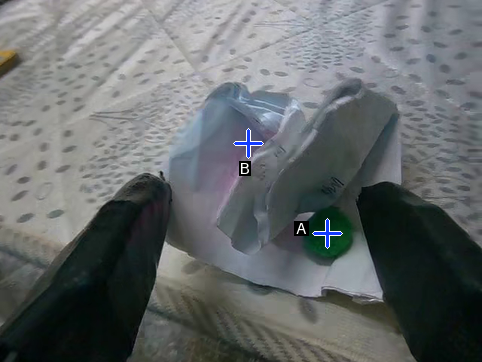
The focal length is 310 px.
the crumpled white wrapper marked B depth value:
106 millimeters
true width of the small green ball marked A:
17 millimeters
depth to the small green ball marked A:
99 millimeters
